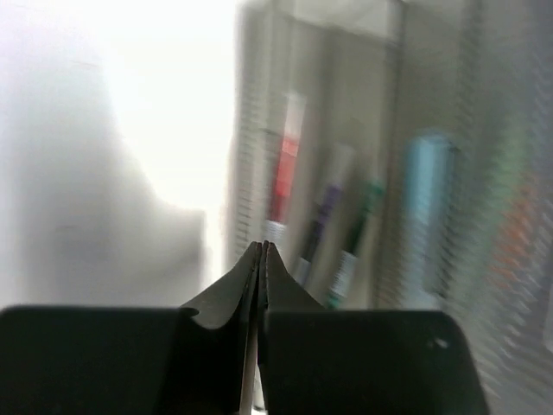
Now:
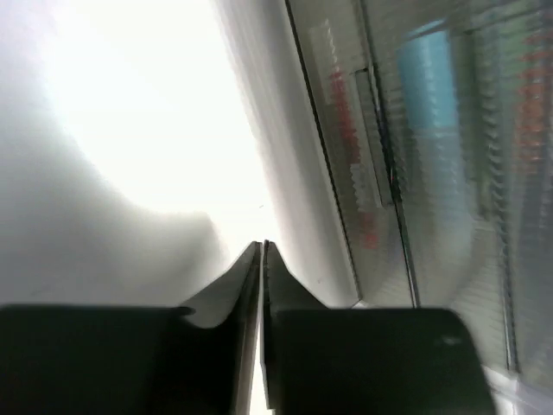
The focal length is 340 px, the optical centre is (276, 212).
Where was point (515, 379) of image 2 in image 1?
out of view
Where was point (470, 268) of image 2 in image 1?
hidden
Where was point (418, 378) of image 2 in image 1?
on the gripper
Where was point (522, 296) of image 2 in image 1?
hidden
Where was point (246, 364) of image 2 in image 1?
on the gripper
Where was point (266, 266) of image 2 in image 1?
on the gripper
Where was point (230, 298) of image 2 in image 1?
on the gripper
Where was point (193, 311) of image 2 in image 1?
on the gripper
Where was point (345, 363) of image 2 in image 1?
on the gripper
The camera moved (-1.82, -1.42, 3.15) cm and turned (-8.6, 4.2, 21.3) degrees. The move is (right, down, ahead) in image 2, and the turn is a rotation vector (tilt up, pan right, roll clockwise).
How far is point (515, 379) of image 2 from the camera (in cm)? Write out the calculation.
Match in image 1: out of view, so can't triangulate
Depth ≈ 15.8 cm
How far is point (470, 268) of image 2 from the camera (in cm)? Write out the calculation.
Match in image 1: hidden, so can't triangulate
Depth ≈ 15.7 cm
